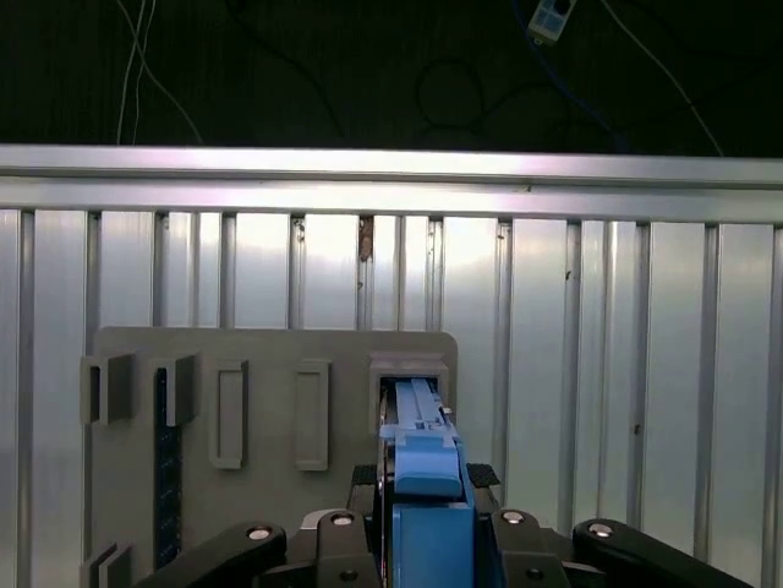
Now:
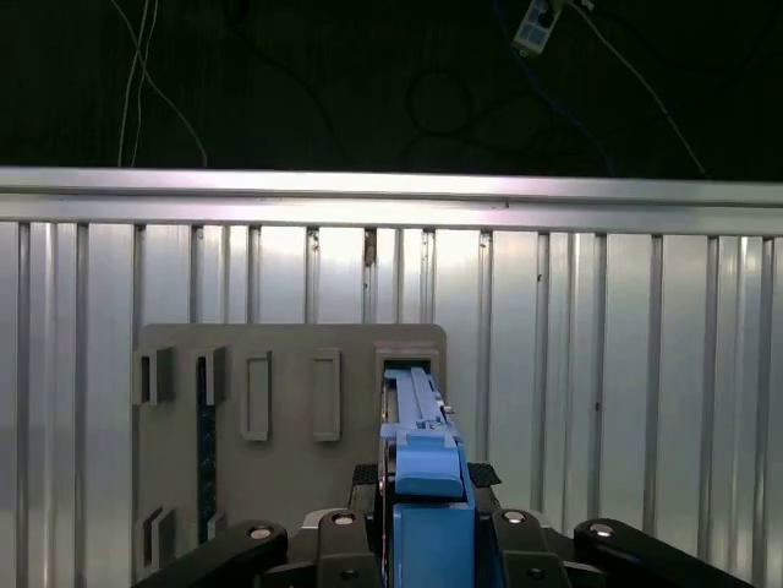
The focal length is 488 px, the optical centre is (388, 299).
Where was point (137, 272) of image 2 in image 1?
[92, 268]
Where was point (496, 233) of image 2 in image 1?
[516, 221]
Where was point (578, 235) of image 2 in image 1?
[615, 225]
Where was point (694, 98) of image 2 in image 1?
[720, 87]
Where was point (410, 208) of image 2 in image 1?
[414, 192]
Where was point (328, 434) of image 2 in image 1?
[314, 462]
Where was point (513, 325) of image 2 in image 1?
[536, 331]
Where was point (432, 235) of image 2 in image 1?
[440, 225]
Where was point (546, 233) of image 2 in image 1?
[576, 222]
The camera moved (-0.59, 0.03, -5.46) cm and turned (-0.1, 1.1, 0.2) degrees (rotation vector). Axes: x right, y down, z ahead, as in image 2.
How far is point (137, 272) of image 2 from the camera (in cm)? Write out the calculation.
Match in image 1: (92, 268)
Lens distortion: small
With the camera's turn undone = (92, 268) rotated by (0.1, -1.1, -0.2) degrees = (79, 268)
Shift in x = 79 - 137 = -58 px
Pixels from centre = 79 - 388 = -309 px
Depth = (focal length · move right - pixels from centre · move ahead) / shift = (488 · (-0.59) - (-309) · (-5.46)) / (-58) = (-287.92 - 1687.14) / (-58) = -1975.06 / (-58) = 34.1 cm
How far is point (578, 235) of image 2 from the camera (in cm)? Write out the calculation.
Match in image 1: (615, 225)
Lens distortion: small
With the camera's turn undone = (615, 225) rotated by (0.1, -1.1, -0.2) degrees = (604, 224)
Shift in x = 604 - 578 = 26 px
Pixels from centre = 604 - 388 = 216 px
Depth = (focal length · move right - pixels from centre · move ahead) / shift = (488 · (-0.59) - 216 · (-5.46)) / 26 = (-287.92 - (-1179.36)) / 26 = 891.44 / 26 = 34.3 cm
